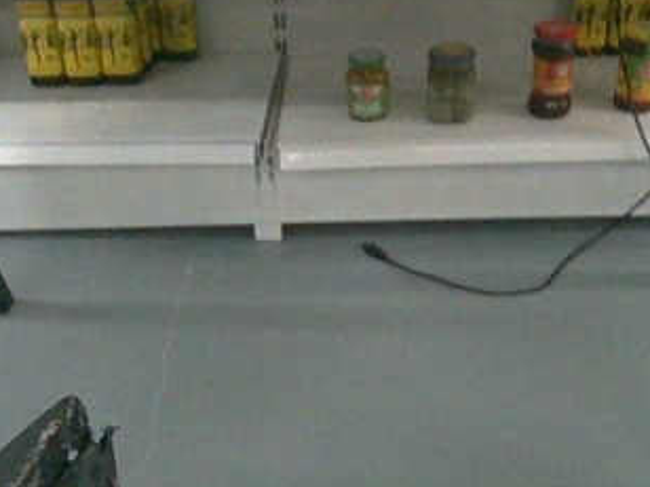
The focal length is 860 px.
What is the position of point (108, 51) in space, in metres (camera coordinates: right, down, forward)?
(-0.350, -0.312, 1.377)

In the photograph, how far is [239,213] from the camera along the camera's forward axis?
1.294m

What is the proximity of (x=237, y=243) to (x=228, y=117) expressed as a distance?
0.196 meters

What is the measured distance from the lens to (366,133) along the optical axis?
1264 millimetres

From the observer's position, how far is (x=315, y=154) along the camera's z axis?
1.231 m

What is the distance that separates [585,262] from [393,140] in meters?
0.342

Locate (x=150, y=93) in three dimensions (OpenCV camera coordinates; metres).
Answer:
(-0.284, -0.245, 1.388)

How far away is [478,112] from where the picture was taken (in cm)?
130.8

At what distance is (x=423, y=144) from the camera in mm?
1229

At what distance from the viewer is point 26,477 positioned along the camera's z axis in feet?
0.275

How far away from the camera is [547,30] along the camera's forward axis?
1228mm

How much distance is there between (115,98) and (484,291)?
665 millimetres

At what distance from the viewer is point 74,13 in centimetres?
133.8

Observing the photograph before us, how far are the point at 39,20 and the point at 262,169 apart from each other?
0.445 m

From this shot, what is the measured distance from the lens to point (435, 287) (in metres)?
1.217

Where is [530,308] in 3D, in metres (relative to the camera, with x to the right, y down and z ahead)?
(0.282, 0.090, 1.166)
